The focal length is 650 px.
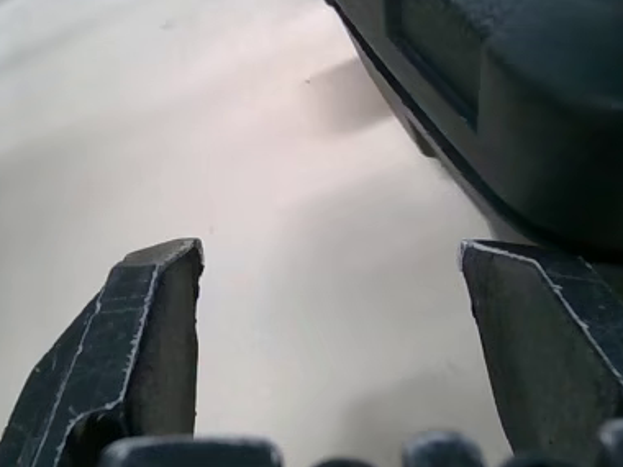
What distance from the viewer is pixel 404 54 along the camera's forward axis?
111 mm

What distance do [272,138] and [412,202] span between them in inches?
2.00

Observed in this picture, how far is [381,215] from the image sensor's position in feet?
0.52

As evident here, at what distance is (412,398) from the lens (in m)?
0.12

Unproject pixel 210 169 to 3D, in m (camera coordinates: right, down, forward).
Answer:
(-0.029, -0.019, 0.187)

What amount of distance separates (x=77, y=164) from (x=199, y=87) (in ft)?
0.15

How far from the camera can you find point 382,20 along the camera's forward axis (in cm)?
11.3

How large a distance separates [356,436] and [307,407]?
12 millimetres

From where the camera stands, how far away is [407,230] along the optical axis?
15.1 centimetres

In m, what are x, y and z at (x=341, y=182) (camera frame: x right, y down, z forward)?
(0.008, -0.013, 0.168)

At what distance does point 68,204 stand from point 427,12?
141 millimetres

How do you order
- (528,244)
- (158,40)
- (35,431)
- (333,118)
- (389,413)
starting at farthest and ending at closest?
1. (158,40)
2. (333,118)
3. (389,413)
4. (528,244)
5. (35,431)

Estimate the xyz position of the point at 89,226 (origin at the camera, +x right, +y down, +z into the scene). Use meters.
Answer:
(-0.067, -0.002, 0.192)

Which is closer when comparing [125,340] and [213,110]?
[125,340]

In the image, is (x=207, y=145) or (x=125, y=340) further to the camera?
(x=207, y=145)

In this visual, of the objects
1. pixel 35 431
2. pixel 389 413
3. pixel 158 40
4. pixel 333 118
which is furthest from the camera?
pixel 158 40

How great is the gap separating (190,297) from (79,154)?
0.13 m

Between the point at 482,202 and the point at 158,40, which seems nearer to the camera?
the point at 482,202

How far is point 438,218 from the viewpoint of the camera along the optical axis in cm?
15.1

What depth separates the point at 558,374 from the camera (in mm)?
78

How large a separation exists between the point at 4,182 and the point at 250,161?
94mm

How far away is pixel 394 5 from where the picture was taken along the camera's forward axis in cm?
10.9

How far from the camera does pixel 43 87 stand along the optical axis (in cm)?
24.5
